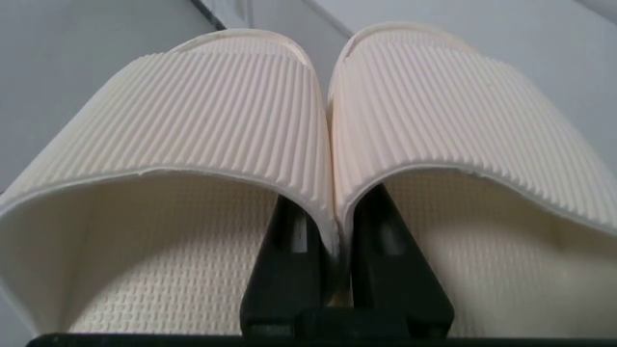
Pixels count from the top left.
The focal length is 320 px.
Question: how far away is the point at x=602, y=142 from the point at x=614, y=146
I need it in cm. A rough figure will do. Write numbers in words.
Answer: one centimetre

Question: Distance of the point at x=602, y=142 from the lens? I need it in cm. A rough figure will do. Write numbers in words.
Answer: thirty-seven centimetres

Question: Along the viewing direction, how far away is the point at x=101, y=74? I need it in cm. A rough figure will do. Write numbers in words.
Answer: one hundred twenty-three centimetres

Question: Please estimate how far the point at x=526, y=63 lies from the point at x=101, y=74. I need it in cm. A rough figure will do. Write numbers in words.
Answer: one hundred thirty-nine centimetres

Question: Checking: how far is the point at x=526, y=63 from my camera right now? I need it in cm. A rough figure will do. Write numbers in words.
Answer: thirty-eight centimetres

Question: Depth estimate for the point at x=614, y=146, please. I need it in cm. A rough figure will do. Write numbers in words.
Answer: thirty-six centimetres

